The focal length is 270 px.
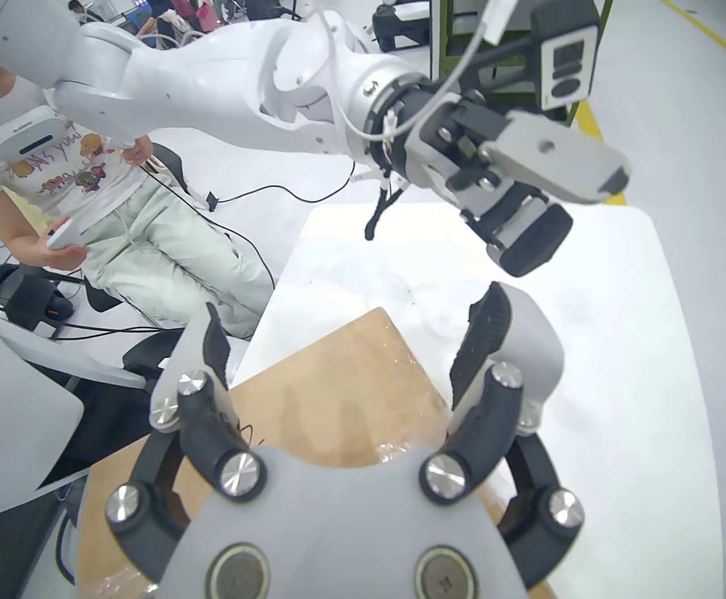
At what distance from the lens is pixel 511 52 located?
0.506ft

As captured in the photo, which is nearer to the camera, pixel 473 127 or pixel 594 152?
pixel 594 152

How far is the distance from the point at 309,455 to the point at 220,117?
11.90 inches

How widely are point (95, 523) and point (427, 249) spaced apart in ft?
1.601

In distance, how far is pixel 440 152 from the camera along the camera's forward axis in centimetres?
14.5

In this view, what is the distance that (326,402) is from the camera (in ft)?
0.653

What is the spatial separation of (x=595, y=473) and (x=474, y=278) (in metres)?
0.261

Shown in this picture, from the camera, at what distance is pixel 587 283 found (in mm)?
343

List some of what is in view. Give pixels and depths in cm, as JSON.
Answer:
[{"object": "cardboard box", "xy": [340, 386], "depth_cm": 20.2}]

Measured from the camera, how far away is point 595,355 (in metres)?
0.301

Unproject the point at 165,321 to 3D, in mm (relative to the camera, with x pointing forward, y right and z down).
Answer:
(761, -526, 82)

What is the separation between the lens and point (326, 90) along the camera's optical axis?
0.196 metres

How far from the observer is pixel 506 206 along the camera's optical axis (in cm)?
18.0

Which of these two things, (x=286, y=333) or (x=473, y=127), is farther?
(x=286, y=333)

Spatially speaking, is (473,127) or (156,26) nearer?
(473,127)

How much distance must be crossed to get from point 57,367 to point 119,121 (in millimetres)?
338

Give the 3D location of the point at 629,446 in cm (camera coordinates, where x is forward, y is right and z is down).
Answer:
(25.0, 29.7, 16.2)

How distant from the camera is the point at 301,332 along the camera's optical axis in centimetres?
43.3
